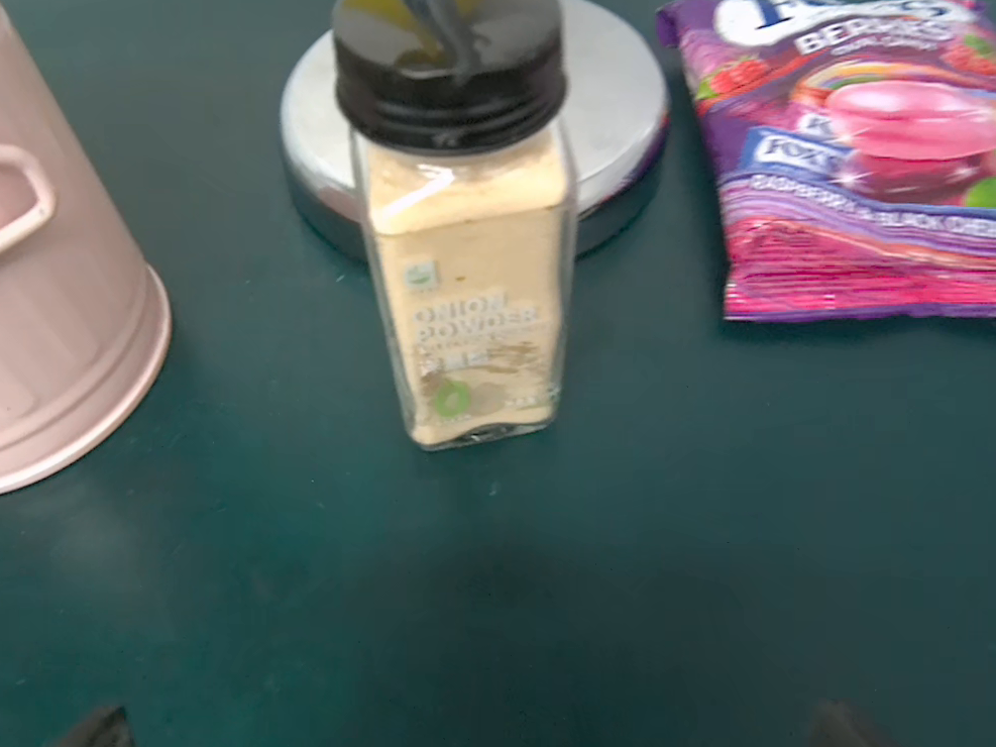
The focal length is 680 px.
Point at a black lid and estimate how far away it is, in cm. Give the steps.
Pixel: (449, 82)
Edges: (336, 64), (561, 49)
Apparent size = sqrt((561 - 336)^2 + (64 - 49)^2) = 225 px
Physical size ≈ 4.5 cm
Distance from the camera = focal length * physical size / apparent size = 680 * 4.5 / 225 = 13.6 cm
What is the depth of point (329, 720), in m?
0.160
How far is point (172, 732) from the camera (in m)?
0.160
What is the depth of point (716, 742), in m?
0.156
